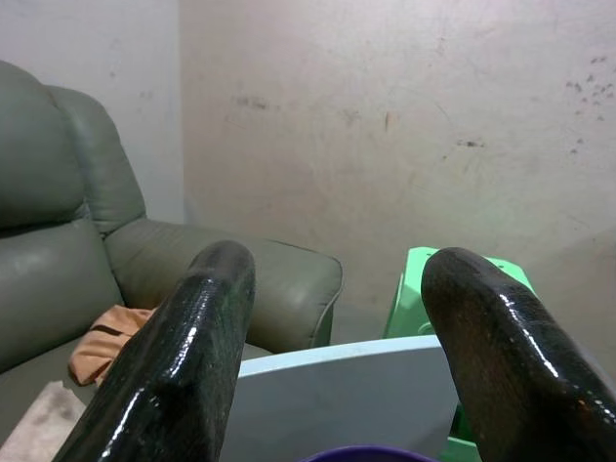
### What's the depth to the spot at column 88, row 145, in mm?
Around 938mm.

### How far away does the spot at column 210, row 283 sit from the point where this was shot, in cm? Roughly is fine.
Somewhere near 7cm.

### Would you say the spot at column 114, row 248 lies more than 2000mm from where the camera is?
No.

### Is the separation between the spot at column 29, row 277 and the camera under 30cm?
No.

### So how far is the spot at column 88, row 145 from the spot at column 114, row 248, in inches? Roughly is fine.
My estimate is 10in.

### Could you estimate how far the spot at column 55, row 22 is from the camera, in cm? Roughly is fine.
Around 101cm.

